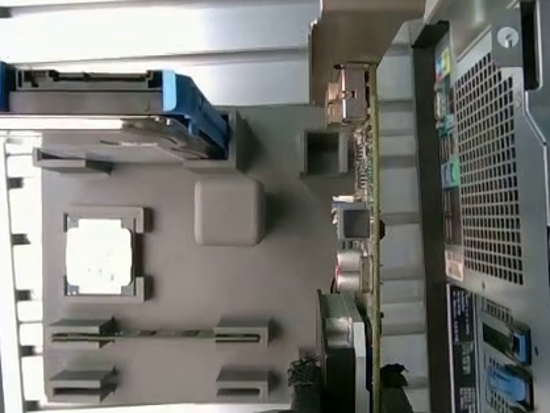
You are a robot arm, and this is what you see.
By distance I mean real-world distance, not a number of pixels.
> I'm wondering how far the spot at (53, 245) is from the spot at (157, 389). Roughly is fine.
124 millimeters
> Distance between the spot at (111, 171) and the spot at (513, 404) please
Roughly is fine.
288 millimeters
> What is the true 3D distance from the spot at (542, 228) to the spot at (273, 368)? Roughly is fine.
222 millimeters
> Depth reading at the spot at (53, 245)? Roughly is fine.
371 millimeters
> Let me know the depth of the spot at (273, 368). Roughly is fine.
360 millimeters
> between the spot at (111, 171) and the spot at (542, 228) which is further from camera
The spot at (111, 171)
